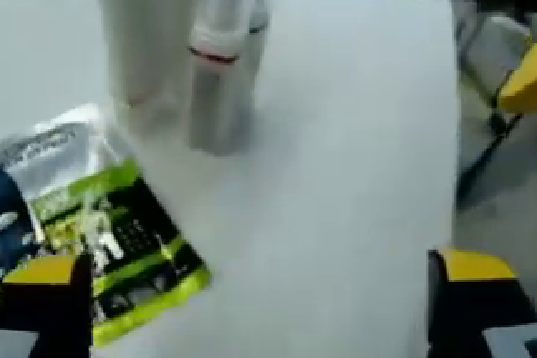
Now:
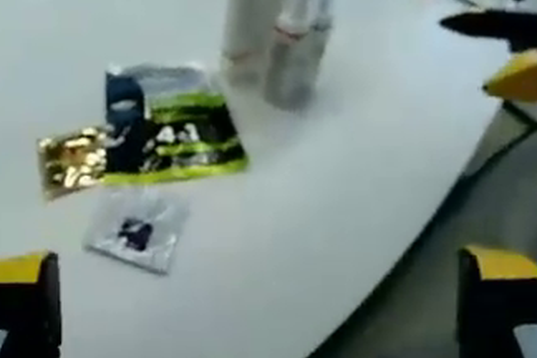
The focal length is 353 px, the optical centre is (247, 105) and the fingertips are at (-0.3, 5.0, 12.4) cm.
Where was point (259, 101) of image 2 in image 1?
[184, 150]
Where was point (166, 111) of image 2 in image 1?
[62, 219]
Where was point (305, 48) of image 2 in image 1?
[241, 67]
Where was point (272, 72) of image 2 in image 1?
[197, 108]
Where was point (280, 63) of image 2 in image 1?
[210, 98]
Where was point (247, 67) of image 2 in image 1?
[157, 103]
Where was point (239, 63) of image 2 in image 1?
[142, 105]
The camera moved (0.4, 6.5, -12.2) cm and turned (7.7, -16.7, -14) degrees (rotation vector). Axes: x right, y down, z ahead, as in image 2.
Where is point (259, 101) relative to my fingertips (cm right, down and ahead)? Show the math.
Match in image 1: (184, 150)
Lens distortion: small
Corrected for the turn = (184, 150) rotated by (-7.7, 16.7, 14) degrees = (272, 194)
Parallax in y = 194 − 101 = 93 px
Pixels from centre = 194 − 105 = 89 px
Depth = (focal length × move down − pixels from centre × move ahead) / parallax = (353 × 6.5 − 89 × (-12.2)) / 93 = (2294.5 − (-1085.8)) / 93 = 3380.3 / 93 = 36.3 cm
Right of the camera = (x − centre x) × depth / focal length = (259 − 247) × 36.3 / 353 = 1.2 cm
Down from the camera = (y − centre y) × depth / focal length = (101 − 105) × 36.3 / 353 = -0.4 cm
From the fingertips = (right, down, depth) − fingertips = (1.2, -0.4, 36.3) − (-0.3, 5.0, 12.4) = (1.5, -5.4, 23.9) cm
Between the fingers? no
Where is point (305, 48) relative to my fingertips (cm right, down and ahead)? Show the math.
Match in image 1: (241, 67)
Lens distortion: small
Corrected for the turn = (241, 67) rotated by (-7.7, 16.7, 14) degrees = (349, 126)
Parallax in y = 126 − 48 = 78 px
Pixels from centre = 126 − 105 = 21 px
Depth = (focal length × move down − pixels from centre × move ahead) / parallax = (353 × 6.5 − 21 × (-12.2)) / 78 = (2294.5 − (-256.2)) / 78 = 2550.7 / 78 = 32.7 cm
Right of the camera ≈ 5.5 cm
Down from the camera ≈ -5.4 cm
From the fingertips = (right, down, depth) − fingertips = (5.5, -5.4, 32.7) − (-0.3, 5.0, 12.4) = (5.8, -10.4, 20.3) cm
Between the fingers? no
